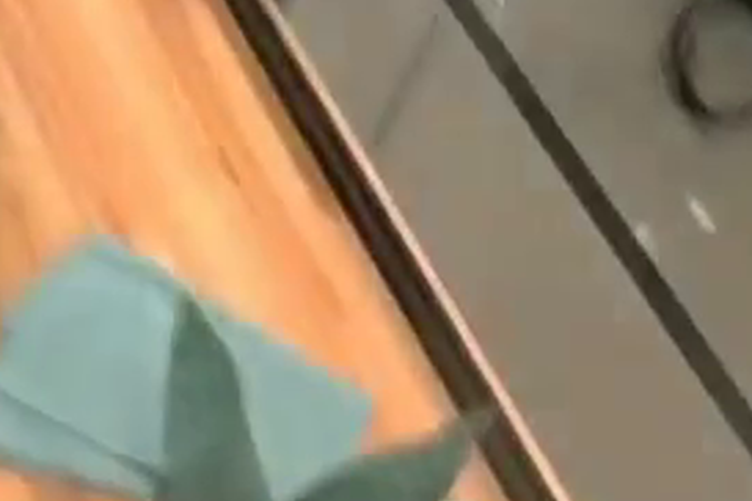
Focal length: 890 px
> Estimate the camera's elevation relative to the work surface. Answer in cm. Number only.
50.8
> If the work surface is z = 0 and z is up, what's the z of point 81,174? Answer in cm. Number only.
0.0
